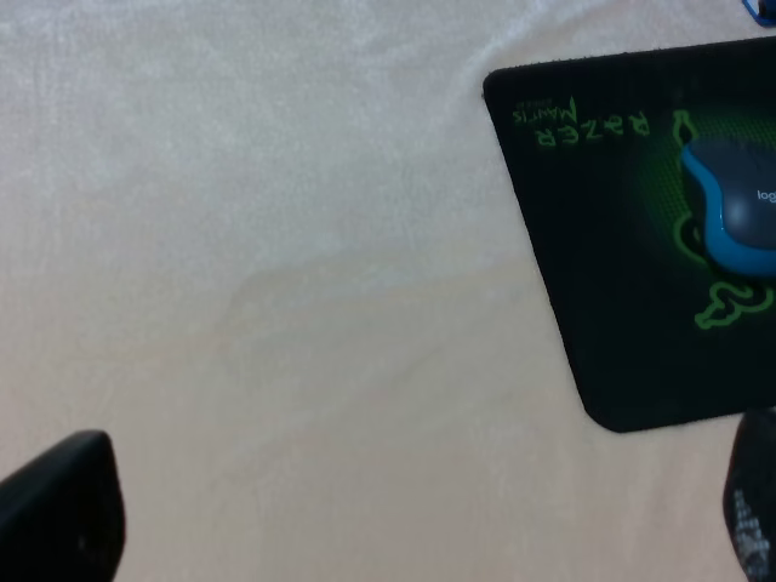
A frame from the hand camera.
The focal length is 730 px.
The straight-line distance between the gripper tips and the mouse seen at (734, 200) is 325 mm.
